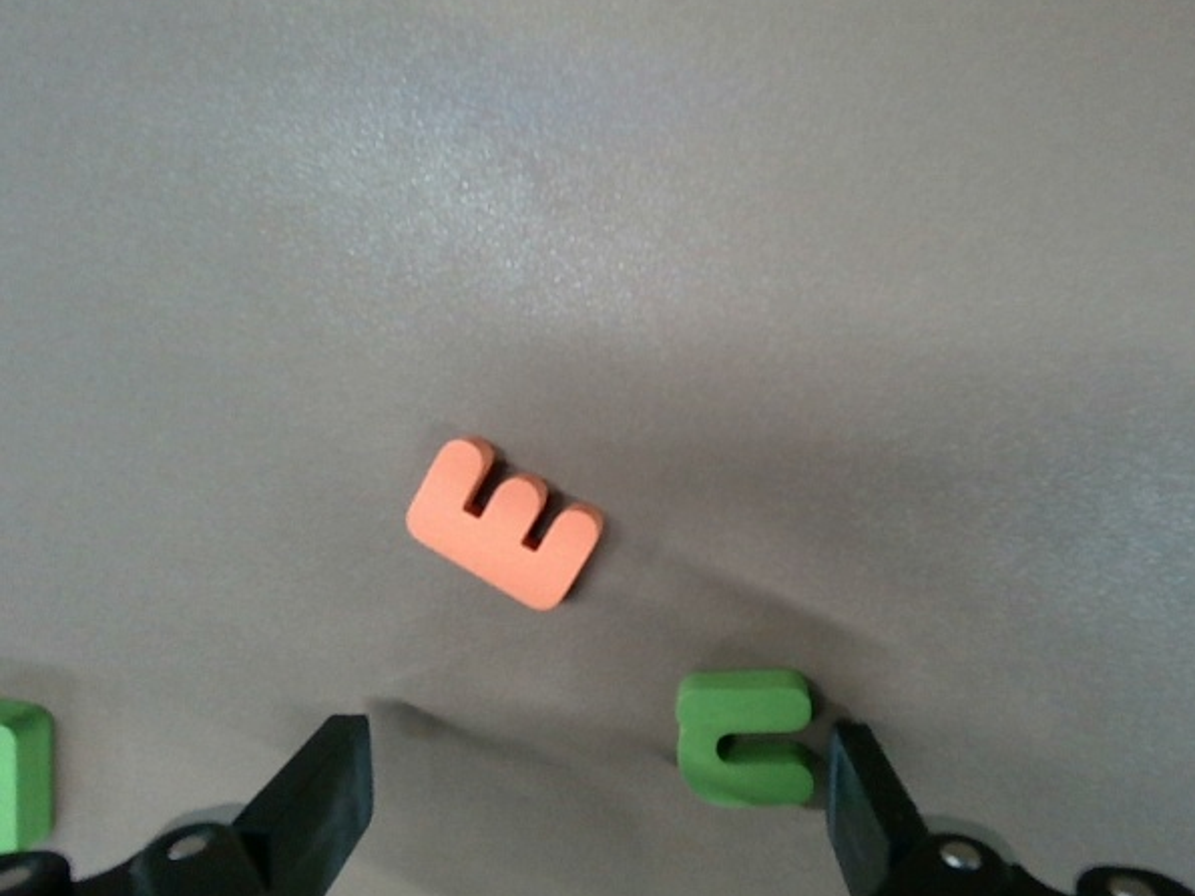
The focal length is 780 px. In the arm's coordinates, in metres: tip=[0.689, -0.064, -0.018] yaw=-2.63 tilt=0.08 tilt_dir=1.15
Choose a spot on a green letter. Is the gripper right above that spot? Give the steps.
Green letter: at (744, 696)
Going straight down, the gripper lands at: (600, 758)
Gap right in the image ≈ 0.029 m
Gap up in the image ≈ 0.024 m
Image right, in the arm's axes = (cos(yaw), sin(yaw)) = (cos(-2.63), sin(-2.63)) = (-0.872, -0.490)
Image up, in the arm's axes = (-sin(yaw), cos(yaw)) = (0.490, -0.872)
Move = gap right × image right + gap up × image up = 0.029 × (-0.872, -0.490) + 0.024 × (0.490, -0.872) = (-0.014, -0.035) m
New position = tip + move = (0.689, -0.064) + (-0.014, -0.035) = (0.675, -0.099) m
Distance to move = √((-0.014)² + (-0.035)²) = 0.038 m
Lined up (within 0.02 m)? 0.038 ≥ 0.02, so no
